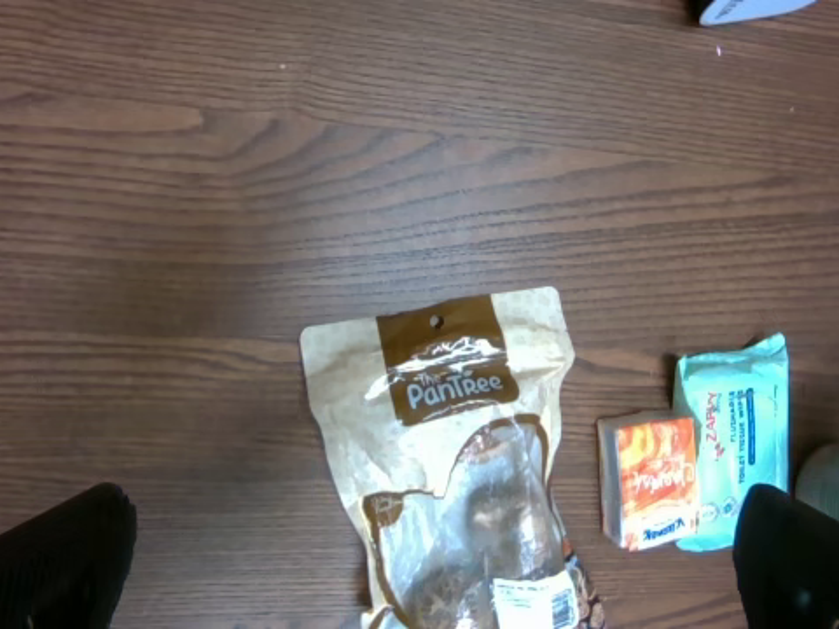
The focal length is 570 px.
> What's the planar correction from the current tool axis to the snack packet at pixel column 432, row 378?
0.005 m to the right, 0.095 m down
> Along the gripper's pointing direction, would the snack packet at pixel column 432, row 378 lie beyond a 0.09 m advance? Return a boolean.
True
